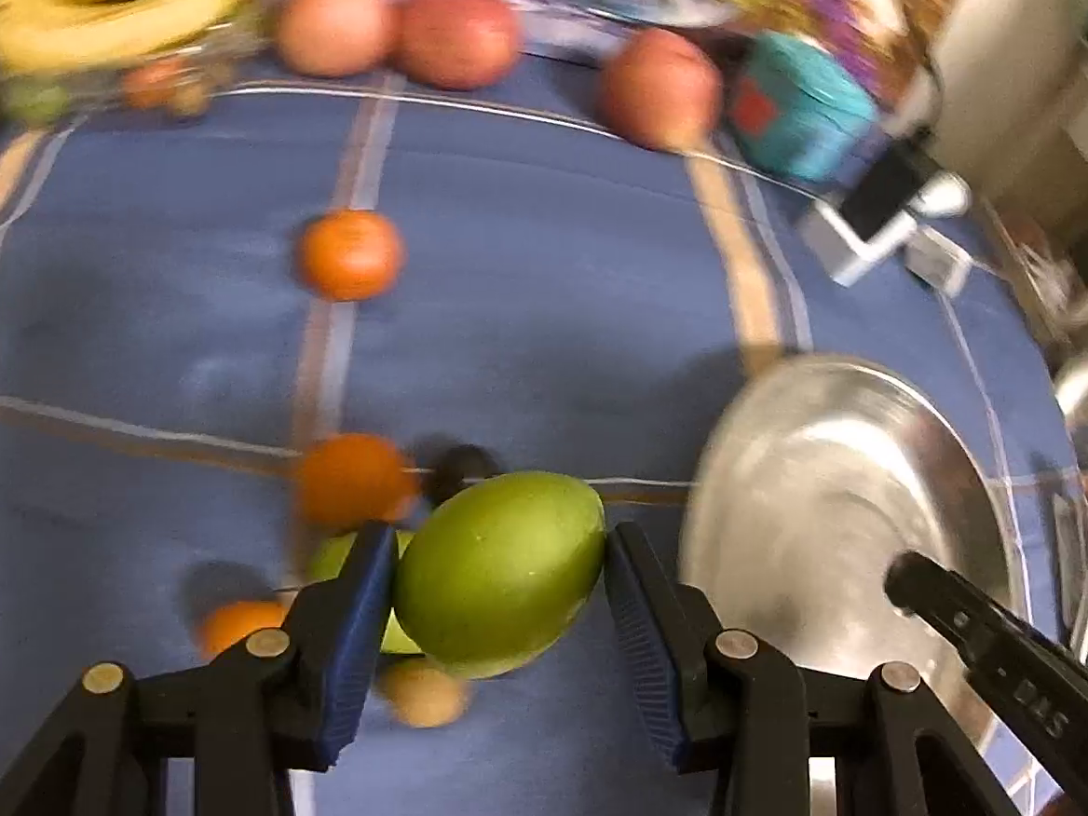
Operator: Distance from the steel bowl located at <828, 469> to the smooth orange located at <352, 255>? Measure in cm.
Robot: 24.3cm.
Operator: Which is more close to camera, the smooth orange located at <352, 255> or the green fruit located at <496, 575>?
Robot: The green fruit.
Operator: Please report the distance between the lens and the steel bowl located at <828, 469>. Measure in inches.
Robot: 9.7in.
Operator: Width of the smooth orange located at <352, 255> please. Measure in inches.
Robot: 1.7in.
